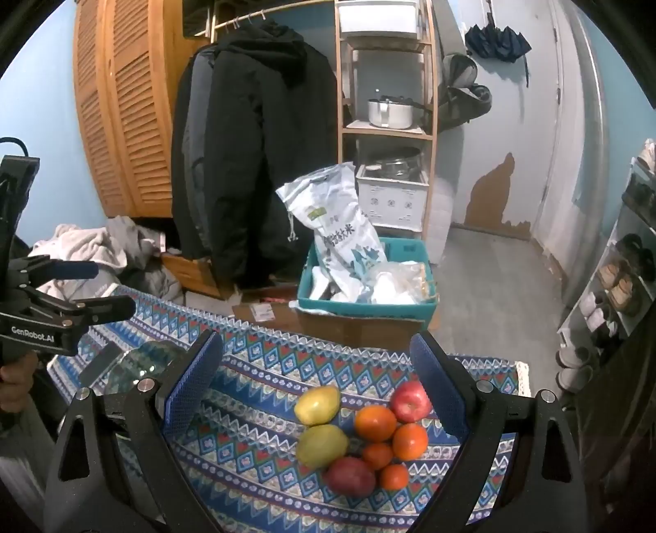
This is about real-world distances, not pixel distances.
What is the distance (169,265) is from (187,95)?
786 mm

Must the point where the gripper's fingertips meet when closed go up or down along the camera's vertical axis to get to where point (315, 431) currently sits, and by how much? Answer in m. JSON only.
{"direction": "down", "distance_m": 0.209}

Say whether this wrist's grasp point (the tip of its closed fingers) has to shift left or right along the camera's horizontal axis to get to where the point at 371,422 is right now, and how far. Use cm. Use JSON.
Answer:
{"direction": "right", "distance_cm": 7.9}

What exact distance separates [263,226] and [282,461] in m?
0.634

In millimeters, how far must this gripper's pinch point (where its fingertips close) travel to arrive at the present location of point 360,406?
339

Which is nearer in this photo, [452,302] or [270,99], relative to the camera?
[270,99]

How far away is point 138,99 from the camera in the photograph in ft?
1.886

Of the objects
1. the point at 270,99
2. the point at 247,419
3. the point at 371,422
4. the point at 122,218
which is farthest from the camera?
the point at 122,218

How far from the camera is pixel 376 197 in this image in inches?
29.37

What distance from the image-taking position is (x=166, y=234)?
1099 millimetres

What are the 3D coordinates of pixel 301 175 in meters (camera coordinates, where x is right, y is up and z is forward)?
(-0.042, 0.244, 0.656)

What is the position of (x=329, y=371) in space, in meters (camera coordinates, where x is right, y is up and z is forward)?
(0.023, -0.194, 0.434)

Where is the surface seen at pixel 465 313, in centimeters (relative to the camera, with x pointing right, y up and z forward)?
(64.8, -21.1, 96.2)

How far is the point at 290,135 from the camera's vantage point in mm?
605

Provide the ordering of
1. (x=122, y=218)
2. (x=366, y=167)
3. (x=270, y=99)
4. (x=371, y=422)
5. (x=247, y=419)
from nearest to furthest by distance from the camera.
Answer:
(x=371, y=422) → (x=247, y=419) → (x=270, y=99) → (x=366, y=167) → (x=122, y=218)

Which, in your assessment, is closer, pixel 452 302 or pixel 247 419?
pixel 247 419

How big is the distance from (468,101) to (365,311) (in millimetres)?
676

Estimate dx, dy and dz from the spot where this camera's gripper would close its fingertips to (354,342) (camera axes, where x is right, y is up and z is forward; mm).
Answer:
(104, -184, 566)

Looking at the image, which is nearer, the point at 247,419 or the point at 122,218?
the point at 247,419

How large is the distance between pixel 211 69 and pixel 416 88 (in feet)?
2.391

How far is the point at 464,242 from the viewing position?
1384 mm

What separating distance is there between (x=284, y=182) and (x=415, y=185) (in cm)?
37.8

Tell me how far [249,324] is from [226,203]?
31.8 centimetres

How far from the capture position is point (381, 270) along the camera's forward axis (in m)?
0.620

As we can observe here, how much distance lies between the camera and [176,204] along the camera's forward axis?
0.719 metres

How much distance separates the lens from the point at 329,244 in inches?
25.42

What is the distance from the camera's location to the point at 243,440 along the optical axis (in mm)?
333
